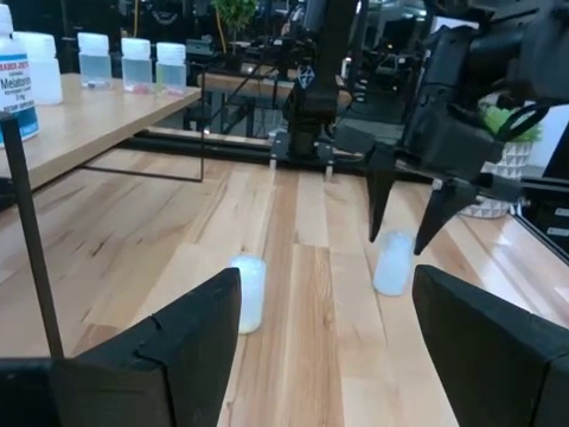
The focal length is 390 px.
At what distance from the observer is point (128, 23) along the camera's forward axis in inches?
139.39

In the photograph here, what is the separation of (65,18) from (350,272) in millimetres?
4264

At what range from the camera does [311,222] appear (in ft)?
1.761

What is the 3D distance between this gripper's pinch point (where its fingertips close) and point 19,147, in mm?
189

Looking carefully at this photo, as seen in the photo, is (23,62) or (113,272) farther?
(113,272)

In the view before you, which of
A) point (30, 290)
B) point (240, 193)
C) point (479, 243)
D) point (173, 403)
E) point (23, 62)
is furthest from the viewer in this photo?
point (240, 193)

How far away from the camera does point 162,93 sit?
493 mm

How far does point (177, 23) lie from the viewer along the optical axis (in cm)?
345.6

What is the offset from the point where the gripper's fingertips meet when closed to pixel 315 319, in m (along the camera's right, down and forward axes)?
(0.017, 0.077, 0.241)

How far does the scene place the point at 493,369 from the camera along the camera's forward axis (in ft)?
0.229

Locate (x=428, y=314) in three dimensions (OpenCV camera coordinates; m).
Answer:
(0.036, 0.025, 0.095)

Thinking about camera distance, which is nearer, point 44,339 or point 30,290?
point 44,339

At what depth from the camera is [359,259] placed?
0.457m

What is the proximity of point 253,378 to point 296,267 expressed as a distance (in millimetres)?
162

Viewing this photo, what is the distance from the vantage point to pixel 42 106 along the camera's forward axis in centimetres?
36.5

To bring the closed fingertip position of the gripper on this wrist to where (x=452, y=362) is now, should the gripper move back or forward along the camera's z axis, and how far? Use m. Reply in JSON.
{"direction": "back", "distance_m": 0.025}

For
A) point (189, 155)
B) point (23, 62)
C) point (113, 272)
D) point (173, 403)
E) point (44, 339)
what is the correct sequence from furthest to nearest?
1. point (189, 155)
2. point (113, 272)
3. point (44, 339)
4. point (23, 62)
5. point (173, 403)

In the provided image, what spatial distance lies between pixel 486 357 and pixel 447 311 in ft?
0.049

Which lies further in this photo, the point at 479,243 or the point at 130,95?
the point at 479,243

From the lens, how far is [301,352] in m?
0.311

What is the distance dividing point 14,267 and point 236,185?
33.3 cm

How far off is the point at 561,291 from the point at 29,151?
1.756 feet

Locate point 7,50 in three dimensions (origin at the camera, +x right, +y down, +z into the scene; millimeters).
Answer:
(-171, -101, 239)

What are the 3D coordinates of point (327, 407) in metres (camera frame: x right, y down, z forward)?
(0.030, 0.136, 0.266)

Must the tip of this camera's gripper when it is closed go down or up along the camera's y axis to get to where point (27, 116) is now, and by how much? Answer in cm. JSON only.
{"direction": "up", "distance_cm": 8.7}

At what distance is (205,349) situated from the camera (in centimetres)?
7.5

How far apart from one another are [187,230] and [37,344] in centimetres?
21.5
